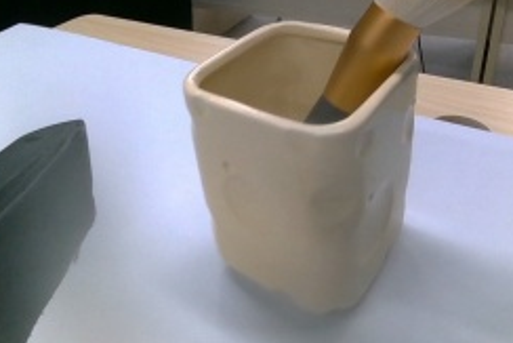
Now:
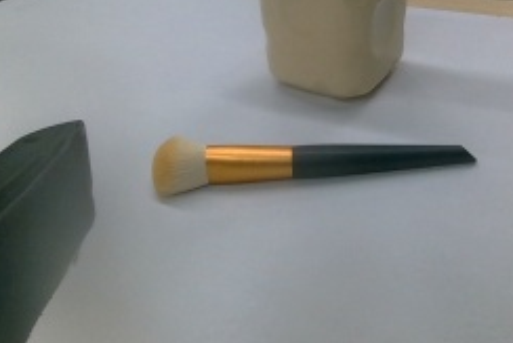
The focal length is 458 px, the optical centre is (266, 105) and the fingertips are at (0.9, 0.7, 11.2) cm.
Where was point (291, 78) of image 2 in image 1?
[245, 270]
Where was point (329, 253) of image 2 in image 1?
out of view
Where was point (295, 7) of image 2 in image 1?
[245, 199]
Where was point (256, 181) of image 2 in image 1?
out of view
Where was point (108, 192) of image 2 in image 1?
out of view
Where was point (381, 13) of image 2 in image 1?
[373, 212]
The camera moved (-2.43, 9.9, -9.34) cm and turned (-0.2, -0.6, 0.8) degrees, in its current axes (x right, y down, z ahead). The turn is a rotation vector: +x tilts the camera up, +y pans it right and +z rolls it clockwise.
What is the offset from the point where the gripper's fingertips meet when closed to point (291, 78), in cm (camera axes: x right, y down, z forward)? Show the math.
In image 1: (245, 270)
Lens distortion: small
Without the rotation = (245, 270) rotated by (0.2, 0.6, -0.8) degrees = (252, 268)
Disparity in y = 268 - 78 = 190 px
Pixels from centre = 268 - 105 = 163 px
Depth = (focal length * move down - pixels from centre * move ahead) / disparity = (458 * 9.9 - 163 * (-9.34)) / 190 = (4534.2 - (-1522.42)) / 190 = 6056.62 / 190 = 31.9 cm
Right of the camera = (x - centre x) * depth / focal length = (291 - 266) * 31.9 / 458 = 1.7 cm
Down from the camera = (y - centre y) * depth / focal length = (78 - 105) * 31.9 / 458 = -1.9 cm
From the fingertips = (right, down, depth) - fingertips = (1.7, -1.9, 31.9) - (0.9, 0.7, 11.2) = (0.8, -2.6, 20.7) cm
Between the fingers? no
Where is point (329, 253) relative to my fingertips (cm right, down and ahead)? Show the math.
In image 1: out of view, so can't triangulate
Depth ~ 20.3 cm
Right of the camera = (x - centre x) * depth / focal length = (329 - 266) * 20.3 / 458 = 2.8 cm
Down from the camera = (y - centre y) * depth / focal length = (253 - 105) * 20.3 / 458 = 6.6 cm
From the fingertips = (right, down, depth) - fingertips = (2.8, 6.6, 20.3) - (0.9, 0.7, 11.2) = (1.9, 5.9, 9.1) cm
Between the fingers? no
